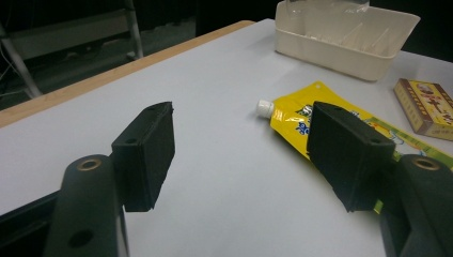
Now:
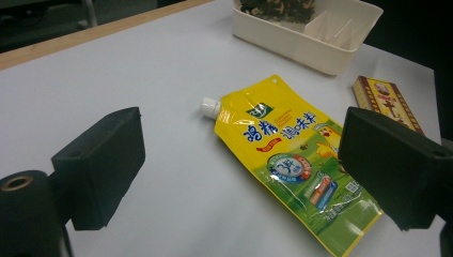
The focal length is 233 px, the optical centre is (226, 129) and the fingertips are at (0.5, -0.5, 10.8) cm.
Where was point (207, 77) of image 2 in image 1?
[257, 86]
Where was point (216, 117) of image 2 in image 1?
[270, 116]
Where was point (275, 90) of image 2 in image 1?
[319, 94]
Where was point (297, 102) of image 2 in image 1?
[340, 103]
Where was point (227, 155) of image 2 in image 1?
[283, 146]
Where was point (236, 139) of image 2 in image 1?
[290, 133]
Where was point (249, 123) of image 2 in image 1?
[299, 120]
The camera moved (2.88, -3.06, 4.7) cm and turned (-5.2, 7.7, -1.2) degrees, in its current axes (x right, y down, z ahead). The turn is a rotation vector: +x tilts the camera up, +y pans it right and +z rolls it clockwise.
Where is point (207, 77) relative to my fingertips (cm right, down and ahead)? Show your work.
Match in image 1: (257, 86)
Lens distortion: small
Without the rotation = (257, 86) rotated by (5.2, -7.7, 1.2) degrees = (227, 65)
Shift in x = 227 − 207 = 20 px
Pixels from centre = 227 − 226 = 1 px
Depth = (focal length × move right − pixels from centre × move ahead) ÷ shift = (233 × 2.88 − 1 × 4.7) ÷ 20 = (671.04 − 4.7) ÷ 20 = 666.34 ÷ 20 = 33.3 cm
Right of the camera = (x − centre x) × depth ÷ focal length = (207 − 226) × 33.3 ÷ 233 = -2.7 cm
Down from the camera = (y − centre y) × depth ÷ focal length = (77 − 129) × 33.3 ÷ 233 = -7.4 cm
From the fingertips = (right, down, depth) − fingertips = (-2.7, -7.4, 33.3) − (0.5, -0.5, 10.8) = (-3.2, -6.9, 22.5) cm
Between the fingers? no
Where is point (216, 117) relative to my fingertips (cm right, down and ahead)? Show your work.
Match in image 1: (270, 116)
Lens distortion: small
Without the rotation = (270, 116) rotated by (5.2, -7.7, 1.2) degrees = (239, 96)
Shift in x = 239 − 216 = 23 px
Pixels from centre = 239 − 226 = 13 px
Depth = (focal length × move right − pixels from centre × move ahead) ÷ shift = (233 × 2.88 − 13 × 4.7) ÷ 23 = (671.04 − 61.1) ÷ 23 = 609.94 ÷ 23 = 26.5 cm
Right of the camera = (x − centre x) × depth ÷ focal length = (216 − 226) × 26.5 ÷ 233 = -1.1 cm
Down from the camera = (y − centre y) × depth ÷ focal length = (117 − 129) × 26.5 ÷ 233 = -1.4 cm
From the fingertips = (right, down, depth) − fingertips = (-1.1, -1.4, 26.5) − (0.5, -0.5, 10.8) = (-1.6, -0.9, 15.7) cm
Between the fingers? no
